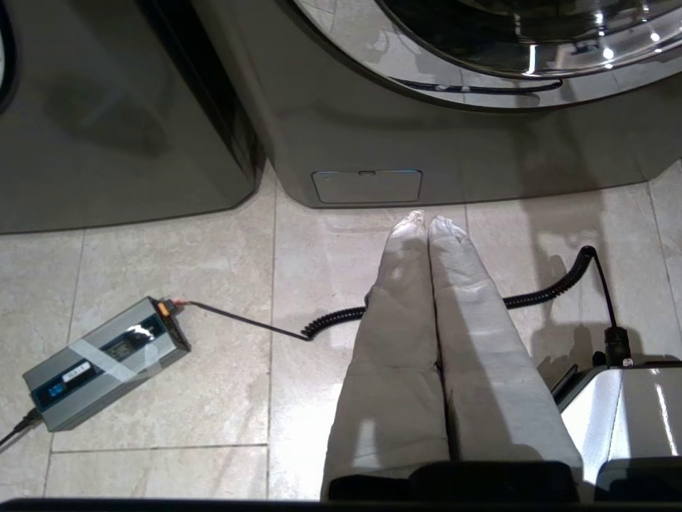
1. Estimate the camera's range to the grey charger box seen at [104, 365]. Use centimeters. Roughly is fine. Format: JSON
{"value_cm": 68}
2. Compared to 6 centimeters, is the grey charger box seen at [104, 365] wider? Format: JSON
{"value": true}
